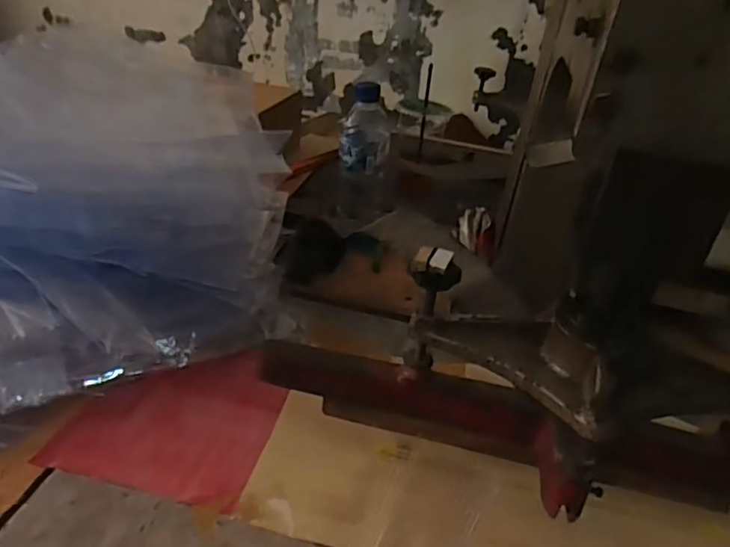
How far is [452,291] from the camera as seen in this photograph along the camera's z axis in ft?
1.585

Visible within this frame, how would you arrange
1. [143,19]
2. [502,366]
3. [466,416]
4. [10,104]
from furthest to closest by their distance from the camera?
[143,19], [10,104], [466,416], [502,366]

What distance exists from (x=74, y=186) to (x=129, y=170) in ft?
0.202

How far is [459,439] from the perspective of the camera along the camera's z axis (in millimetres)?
471

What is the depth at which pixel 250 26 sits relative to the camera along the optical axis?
1796mm

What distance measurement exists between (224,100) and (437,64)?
109.7cm

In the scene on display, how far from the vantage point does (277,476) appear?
0.470 m

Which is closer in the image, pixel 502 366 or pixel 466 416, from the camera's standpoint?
pixel 502 366

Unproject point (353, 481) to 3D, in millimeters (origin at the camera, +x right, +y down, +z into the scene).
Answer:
(-9, 170, 469)

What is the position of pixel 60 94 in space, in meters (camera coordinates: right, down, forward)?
(-0.356, -0.210, 0.674)

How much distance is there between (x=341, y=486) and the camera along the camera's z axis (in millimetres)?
465

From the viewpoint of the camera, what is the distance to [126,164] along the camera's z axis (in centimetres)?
61.6

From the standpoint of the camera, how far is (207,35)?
1.841 metres

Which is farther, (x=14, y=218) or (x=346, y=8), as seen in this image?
(x=346, y=8)

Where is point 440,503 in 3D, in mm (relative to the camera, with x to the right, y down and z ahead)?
(61, 185, 463)

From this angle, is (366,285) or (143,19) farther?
(143,19)

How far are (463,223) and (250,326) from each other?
390mm

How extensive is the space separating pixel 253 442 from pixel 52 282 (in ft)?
0.727

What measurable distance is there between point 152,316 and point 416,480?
0.940 ft

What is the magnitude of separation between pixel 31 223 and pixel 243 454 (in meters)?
0.292

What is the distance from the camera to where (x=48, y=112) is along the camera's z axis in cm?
66.6

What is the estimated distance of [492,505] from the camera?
0.465 metres

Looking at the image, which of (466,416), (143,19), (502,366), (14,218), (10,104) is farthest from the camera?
(143,19)
